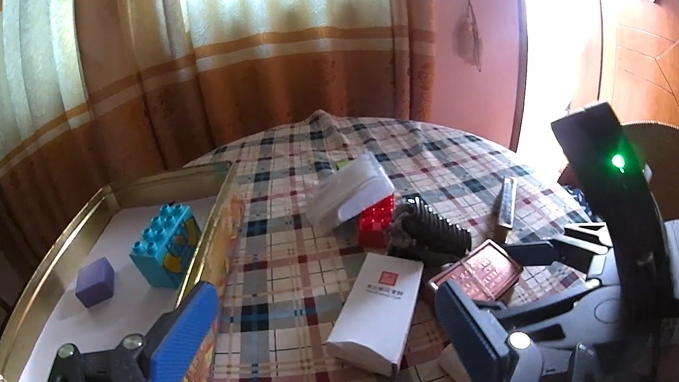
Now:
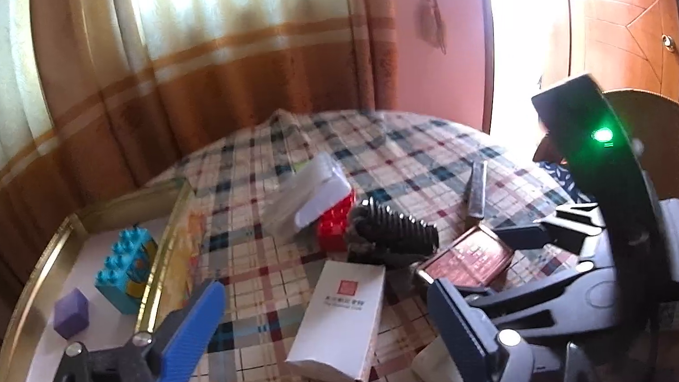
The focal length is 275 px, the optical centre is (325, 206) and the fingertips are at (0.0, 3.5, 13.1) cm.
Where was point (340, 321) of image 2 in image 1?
[380, 308]
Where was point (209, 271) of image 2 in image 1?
[246, 254]
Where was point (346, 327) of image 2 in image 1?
[385, 314]
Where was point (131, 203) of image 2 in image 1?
[170, 182]
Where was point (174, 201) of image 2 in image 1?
[220, 183]
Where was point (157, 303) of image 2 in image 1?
[199, 277]
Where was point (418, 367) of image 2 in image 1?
[444, 360]
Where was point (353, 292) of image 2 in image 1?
[393, 283]
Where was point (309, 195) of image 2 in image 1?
[353, 191]
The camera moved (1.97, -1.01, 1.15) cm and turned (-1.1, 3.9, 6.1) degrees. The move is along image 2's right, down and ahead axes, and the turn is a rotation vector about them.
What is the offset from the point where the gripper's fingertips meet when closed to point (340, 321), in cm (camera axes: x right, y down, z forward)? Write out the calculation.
In image 1: (380, 308)
Lens distortion: too large to triangulate
Depth ~ 14.4 cm
Right of the camera ~ 0.8 cm
Down from the camera ~ 6.4 cm
Offset = (right, down, depth) - fingertips = (0.8, 6.4, 14.4) - (0.0, 3.5, 13.1) = (0.8, 2.9, 1.3) cm
Would the fingertips close on that exact spot? no
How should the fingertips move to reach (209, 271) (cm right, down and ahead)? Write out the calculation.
In image 1: (246, 254)
Lens distortion: too large to triangulate
Depth ~ 22.2 cm
Right of the camera ~ -10.3 cm
Down from the camera ~ 5.7 cm
Offset = (right, down, depth) - fingertips = (-10.3, 5.7, 22.2) - (0.0, 3.5, 13.1) = (-10.3, 2.2, 9.1) cm
Would the fingertips close on that exact spot? no
